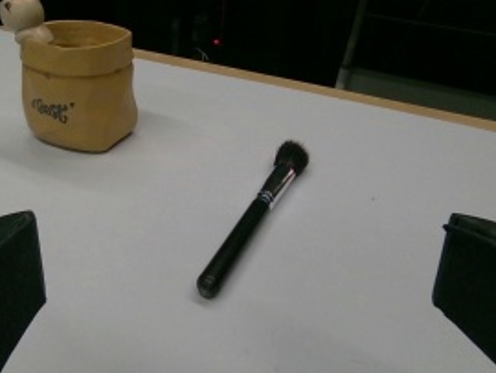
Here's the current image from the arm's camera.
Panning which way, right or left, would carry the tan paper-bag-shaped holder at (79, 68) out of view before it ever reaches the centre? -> right
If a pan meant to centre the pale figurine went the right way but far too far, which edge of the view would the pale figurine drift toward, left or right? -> right
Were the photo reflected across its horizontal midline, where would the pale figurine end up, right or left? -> left
